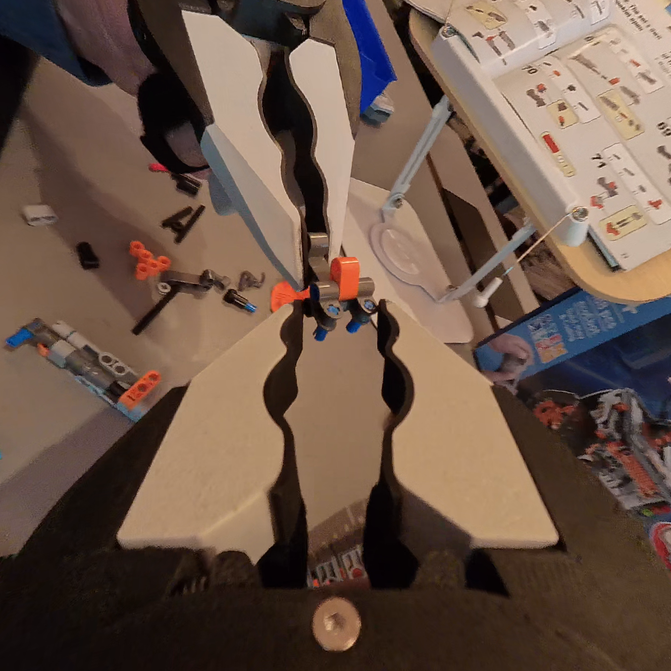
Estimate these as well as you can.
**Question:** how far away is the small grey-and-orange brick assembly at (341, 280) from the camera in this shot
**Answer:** About 14.2 cm.

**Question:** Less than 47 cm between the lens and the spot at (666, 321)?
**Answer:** Yes.

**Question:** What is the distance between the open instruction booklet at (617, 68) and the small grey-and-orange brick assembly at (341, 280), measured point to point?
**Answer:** About 34.7 cm.

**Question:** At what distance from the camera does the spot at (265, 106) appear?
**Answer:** About 18.4 cm.

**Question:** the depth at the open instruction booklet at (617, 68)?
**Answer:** About 32.5 cm.

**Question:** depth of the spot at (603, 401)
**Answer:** About 33.8 cm.

